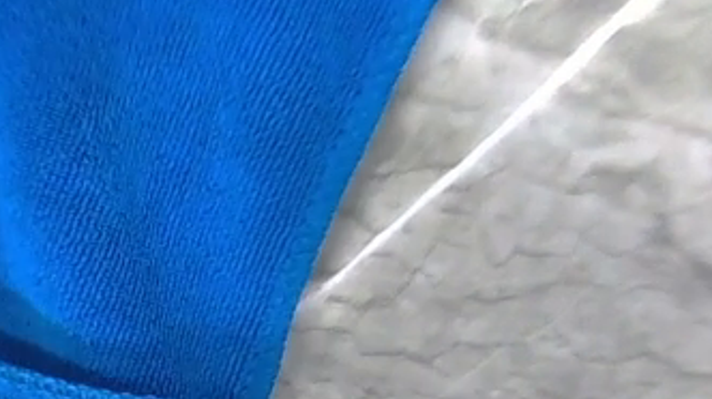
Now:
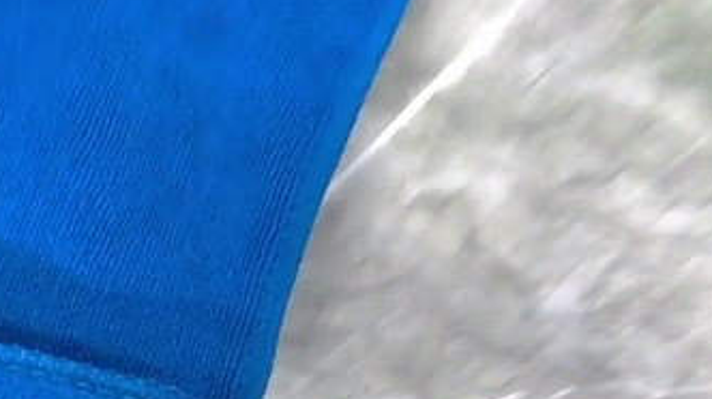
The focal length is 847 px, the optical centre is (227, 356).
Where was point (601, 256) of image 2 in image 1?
out of view
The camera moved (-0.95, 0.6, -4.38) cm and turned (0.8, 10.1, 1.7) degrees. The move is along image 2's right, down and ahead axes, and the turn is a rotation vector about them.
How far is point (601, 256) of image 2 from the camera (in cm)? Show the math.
Match in image 1: out of view, so can't triangulate
Estimated depth ≈ 22.9 cm
